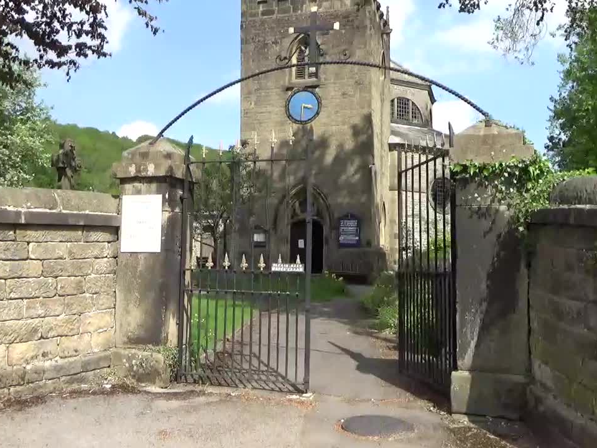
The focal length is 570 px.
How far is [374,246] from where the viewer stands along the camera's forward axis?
2094 centimetres

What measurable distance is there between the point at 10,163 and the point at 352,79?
12.9 metres

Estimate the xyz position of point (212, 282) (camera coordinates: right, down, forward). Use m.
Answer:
(-2.06, 1.42, 13.66)

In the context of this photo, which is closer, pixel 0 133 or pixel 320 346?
pixel 320 346

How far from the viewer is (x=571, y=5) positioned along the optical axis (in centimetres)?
1278

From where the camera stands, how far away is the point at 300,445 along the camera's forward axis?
5.02 metres

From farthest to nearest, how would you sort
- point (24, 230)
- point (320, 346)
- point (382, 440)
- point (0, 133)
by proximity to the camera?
point (0, 133) > point (320, 346) > point (24, 230) > point (382, 440)

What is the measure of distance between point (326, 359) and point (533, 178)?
427 cm

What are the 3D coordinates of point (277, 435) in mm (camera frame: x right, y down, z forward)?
(-198, 1961, 5239)

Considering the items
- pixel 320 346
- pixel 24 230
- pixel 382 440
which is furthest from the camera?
pixel 320 346

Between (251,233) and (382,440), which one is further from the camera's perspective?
(251,233)

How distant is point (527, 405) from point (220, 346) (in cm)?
496

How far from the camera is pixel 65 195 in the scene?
6.66 metres

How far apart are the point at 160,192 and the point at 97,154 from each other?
44.0m

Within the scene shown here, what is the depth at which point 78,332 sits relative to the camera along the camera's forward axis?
22.2 ft

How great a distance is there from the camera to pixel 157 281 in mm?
6928

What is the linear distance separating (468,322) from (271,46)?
61.1 ft

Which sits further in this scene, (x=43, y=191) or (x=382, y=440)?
(x=43, y=191)

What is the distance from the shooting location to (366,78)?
2157cm

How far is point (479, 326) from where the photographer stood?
5795 mm

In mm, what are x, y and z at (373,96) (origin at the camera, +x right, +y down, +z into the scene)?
(2923, -4958, 22037)

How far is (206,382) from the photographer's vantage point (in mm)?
6973

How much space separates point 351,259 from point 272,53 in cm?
870
